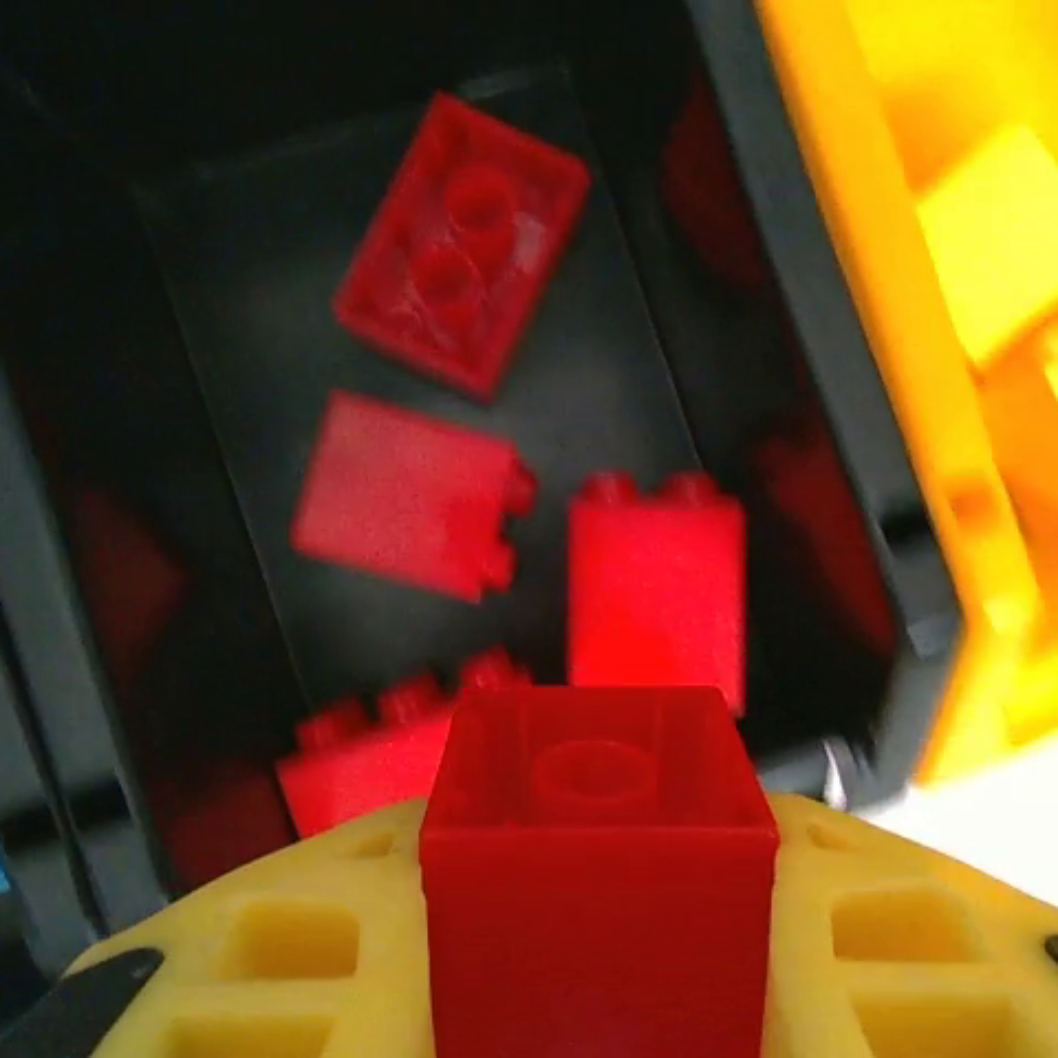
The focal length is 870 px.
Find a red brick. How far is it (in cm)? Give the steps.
Position in the image: (598, 849)
Edges: (424, 872), (772, 872)
Span in the image = 772 - 424 = 348 px
Actual span ≈ 2.3 cm
Depth = focal length · actual span / span in the image = 870 · 2.3 / 348 = 5.7 cm
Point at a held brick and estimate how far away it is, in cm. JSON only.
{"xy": [600, 937], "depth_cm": 5.8}
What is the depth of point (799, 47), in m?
0.118
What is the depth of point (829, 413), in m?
0.119
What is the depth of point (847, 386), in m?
0.118
